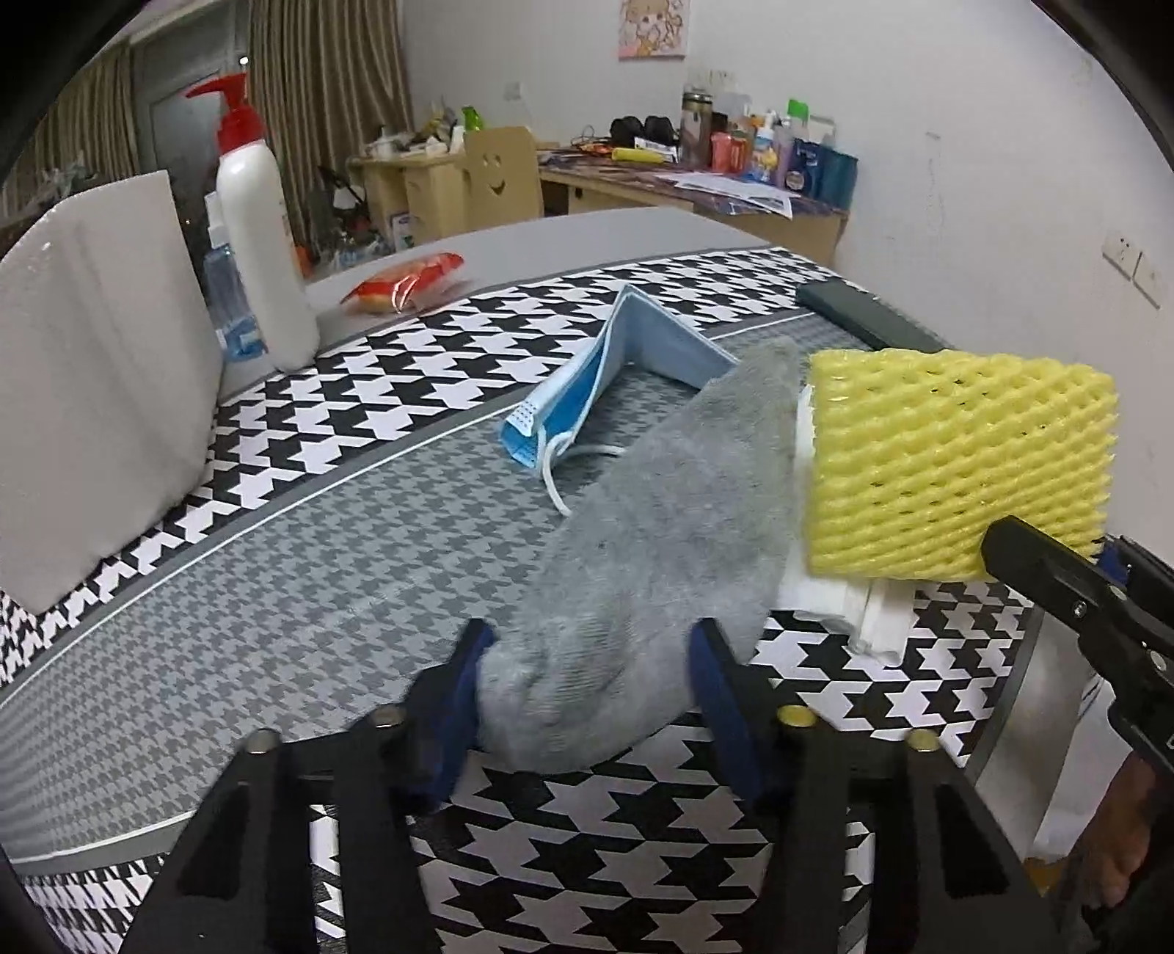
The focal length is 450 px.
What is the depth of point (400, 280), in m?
0.251
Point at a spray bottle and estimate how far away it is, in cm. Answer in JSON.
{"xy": [283, 336], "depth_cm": 20.4}
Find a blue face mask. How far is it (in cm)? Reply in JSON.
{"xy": [642, 332], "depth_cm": 19.3}
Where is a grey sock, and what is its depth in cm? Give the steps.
Pixel: (682, 534)
Edge pixels: (575, 503), (762, 627)
Apparent size = sqrt((762 - 575)^2 + (627 - 503)^2) = 224 px
Physical size: about 6.5 cm
Depth = focal length * physical size / apparent size = 450 * 6.5 / 224 = 13.1 cm
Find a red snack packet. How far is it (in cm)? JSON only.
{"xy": [397, 289], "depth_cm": 24.9}
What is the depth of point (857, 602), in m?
0.123
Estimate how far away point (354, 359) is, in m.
0.228
